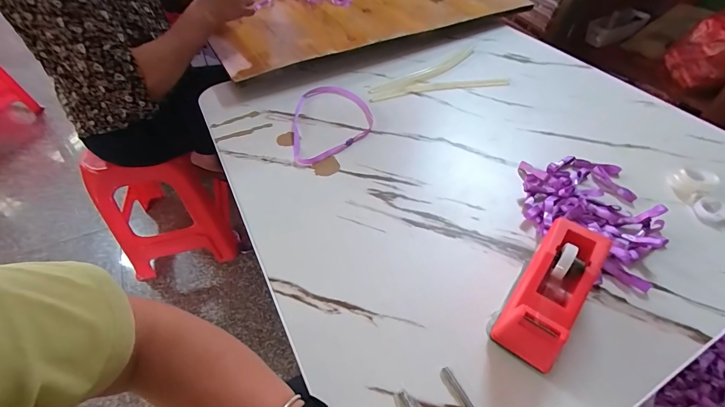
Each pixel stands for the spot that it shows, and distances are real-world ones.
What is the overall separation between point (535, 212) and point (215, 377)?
0.424 metres

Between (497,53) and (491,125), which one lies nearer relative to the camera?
(491,125)

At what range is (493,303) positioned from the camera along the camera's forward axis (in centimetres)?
38.8

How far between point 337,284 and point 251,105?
0.434 metres

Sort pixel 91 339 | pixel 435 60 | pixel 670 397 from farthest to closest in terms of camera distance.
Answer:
pixel 435 60 → pixel 670 397 → pixel 91 339

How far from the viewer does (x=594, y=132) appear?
1.965ft

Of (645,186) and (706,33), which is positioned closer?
(645,186)

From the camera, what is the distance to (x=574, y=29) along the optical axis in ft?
5.106

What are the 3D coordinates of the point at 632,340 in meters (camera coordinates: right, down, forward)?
(0.289, 0.147, 0.361)

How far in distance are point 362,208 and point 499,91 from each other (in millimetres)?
430

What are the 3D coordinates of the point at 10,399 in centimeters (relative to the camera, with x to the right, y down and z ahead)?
(-18.6, 10.4, 17.8)

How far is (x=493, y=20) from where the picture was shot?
2.961 feet

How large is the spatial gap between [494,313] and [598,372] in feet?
0.356

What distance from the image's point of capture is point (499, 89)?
0.706 meters

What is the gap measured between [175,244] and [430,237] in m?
1.022

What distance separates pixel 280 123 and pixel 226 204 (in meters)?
0.813

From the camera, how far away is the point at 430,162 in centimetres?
56.1

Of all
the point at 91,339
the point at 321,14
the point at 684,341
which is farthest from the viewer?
the point at 321,14

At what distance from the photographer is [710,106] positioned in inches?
46.29

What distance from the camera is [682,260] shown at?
43.0cm

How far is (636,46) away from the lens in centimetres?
150.3

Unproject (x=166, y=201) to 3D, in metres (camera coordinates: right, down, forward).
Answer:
(-0.857, -0.007, 1.476)

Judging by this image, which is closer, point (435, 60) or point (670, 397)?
point (670, 397)
